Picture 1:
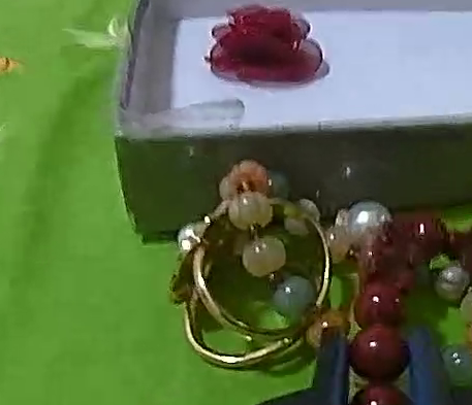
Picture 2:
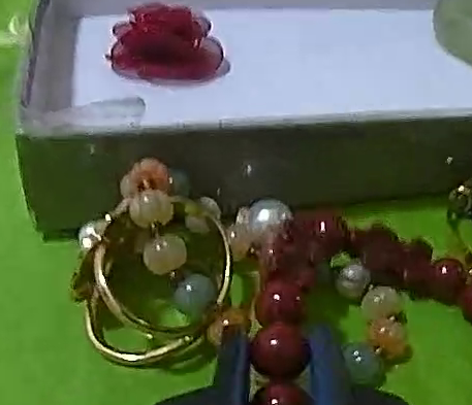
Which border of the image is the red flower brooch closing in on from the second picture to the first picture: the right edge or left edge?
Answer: right edge
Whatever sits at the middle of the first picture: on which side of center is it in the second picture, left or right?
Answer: left
